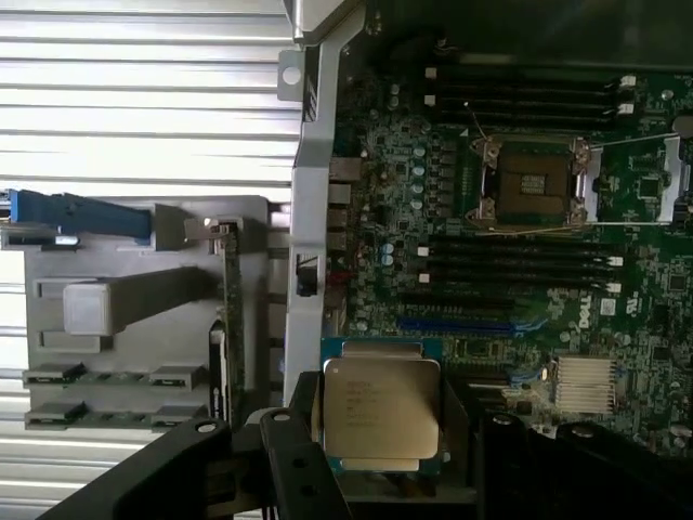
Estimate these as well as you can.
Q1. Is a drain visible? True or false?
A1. false

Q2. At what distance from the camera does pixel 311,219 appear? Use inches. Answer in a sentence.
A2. I'd say 7.8in.

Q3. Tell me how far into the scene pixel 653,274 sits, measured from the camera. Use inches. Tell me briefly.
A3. Looks like 13.4in.

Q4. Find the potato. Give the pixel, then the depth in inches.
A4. I can't tell, because I don't see any potato.

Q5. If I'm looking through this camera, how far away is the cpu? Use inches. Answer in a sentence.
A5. The cpu sits about 5.4in away.

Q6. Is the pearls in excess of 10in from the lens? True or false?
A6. I'd need a view that shows the pearls, and this one doesn't.

